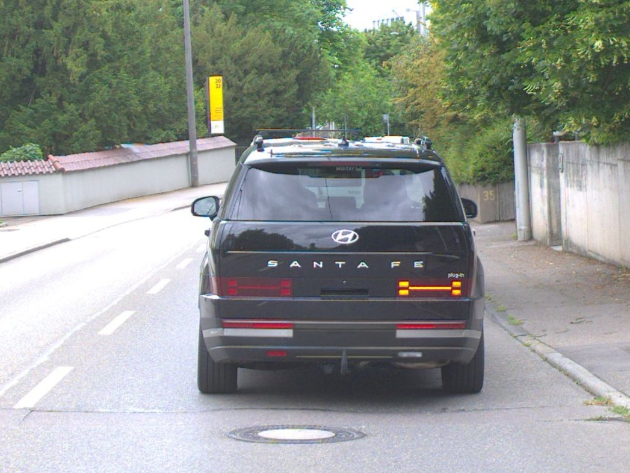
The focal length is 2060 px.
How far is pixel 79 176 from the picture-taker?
65.4 meters

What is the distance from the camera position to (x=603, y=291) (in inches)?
881

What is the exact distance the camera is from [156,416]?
13.0 meters

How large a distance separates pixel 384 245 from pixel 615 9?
22.5 ft

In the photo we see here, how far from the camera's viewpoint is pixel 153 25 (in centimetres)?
7536

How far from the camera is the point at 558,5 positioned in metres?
19.7

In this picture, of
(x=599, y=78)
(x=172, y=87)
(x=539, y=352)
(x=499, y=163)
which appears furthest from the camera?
(x=172, y=87)

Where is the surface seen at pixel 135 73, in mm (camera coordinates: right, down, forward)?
(-6533, -5850, 74744)

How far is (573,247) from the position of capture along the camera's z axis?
31654mm

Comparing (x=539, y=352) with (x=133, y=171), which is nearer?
(x=539, y=352)

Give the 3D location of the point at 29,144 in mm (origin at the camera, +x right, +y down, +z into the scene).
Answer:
(-10100, -3239, 72863)

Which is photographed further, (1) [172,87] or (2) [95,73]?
(1) [172,87]

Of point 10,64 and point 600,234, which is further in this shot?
point 10,64

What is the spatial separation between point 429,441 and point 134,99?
204 ft

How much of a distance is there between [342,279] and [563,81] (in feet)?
31.1

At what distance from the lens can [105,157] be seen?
70.2m

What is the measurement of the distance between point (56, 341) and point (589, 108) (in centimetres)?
625

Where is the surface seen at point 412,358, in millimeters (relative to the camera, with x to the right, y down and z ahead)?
(595, 737, 12605)

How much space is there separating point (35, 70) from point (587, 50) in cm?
5554

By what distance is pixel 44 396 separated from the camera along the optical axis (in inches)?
553

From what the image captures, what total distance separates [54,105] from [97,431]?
2387 inches

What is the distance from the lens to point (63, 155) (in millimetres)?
73047

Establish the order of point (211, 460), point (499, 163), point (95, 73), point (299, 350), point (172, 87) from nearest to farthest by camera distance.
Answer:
point (211, 460)
point (299, 350)
point (499, 163)
point (95, 73)
point (172, 87)
